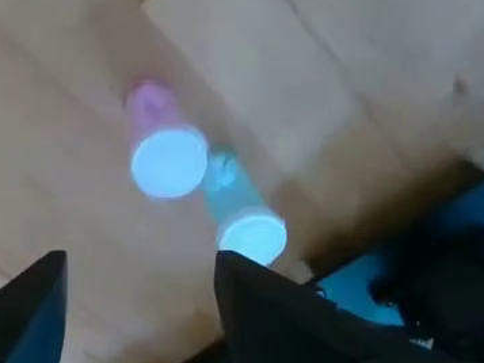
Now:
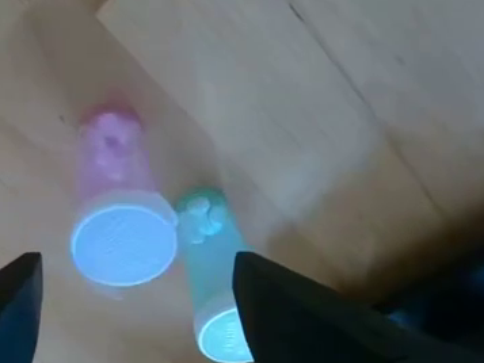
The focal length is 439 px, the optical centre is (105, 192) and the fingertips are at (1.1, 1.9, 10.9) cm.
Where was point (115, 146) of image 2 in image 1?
[153, 109]
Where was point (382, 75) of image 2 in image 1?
[359, 51]
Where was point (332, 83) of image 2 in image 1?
[320, 60]
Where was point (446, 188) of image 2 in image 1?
[413, 151]
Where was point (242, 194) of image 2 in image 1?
[251, 150]
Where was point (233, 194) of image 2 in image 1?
[244, 151]
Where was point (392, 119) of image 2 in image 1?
[368, 91]
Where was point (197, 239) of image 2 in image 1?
[215, 187]
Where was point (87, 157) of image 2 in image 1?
[132, 117]
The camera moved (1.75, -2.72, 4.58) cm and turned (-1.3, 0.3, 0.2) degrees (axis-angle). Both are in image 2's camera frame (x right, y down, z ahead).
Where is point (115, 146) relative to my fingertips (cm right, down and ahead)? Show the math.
In image 1: (153, 109)
Lens distortion: small
With the camera's turn undone = (153, 109) rotated by (1.3, -0.3, -0.2) degrees = (151, 99)
Parallax in y = 99 - 146 = -47 px
Pixels from centre = 99 - 192 = -93 px
Depth = (focal length · move down - pixels from centre · move ahead) / parallax = (439 · (-2.72) - (-93) · 4.58) / (-47) = (-1194.08 - (-425.94)) / (-47) = -768.14 / (-47) = 16.3 cm
Right of the camera = (x - centre x) · depth / focal length = (115 - 105) · 16.3 / 439 = 0.4 cm
Down from the camera = (y - centre y) · depth / focal length = (146 - 192) · 16.3 / 439 = -1.7 cm
From the fingertips = (right, down, depth) - fingertips = (0.4, -1.7, 16.3) - (1.1, 1.9, 10.9) = (-0.7, -3.6, 5.4) cm
Between the fingers? no
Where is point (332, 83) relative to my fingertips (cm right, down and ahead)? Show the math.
In image 1: (320, 60)
Lens distortion: small
With the camera's turn undone = (320, 60) rotated by (1.3, -0.3, -0.2) degrees = (318, 49)
Parallax in y = 49 - 83 = -34 px
Pixels from centre = 49 - 192 = -143 px
Depth = (focal length · move down - pixels from centre · move ahead) / parallax = (439 · (-2.72) - (-143) · 4.58) / (-34) = (-1194.08 - (-654.94)) / (-34) = -539.14 / (-34) = 15.9 cm
Right of the camera = (x - centre x) · depth / focal length = (332 - 105) · 15.9 / 439 = 8.2 cm
Down from the camera = (y - centre y) · depth / focal length = (83 - 192) · 15.9 / 439 = -3.9 cm
From the fingertips = (right, down, depth) - fingertips = (8.2, -3.9, 15.9) - (1.1, 1.9, 10.9) = (7.1, -5.8, 5.0) cm
Between the fingers? no
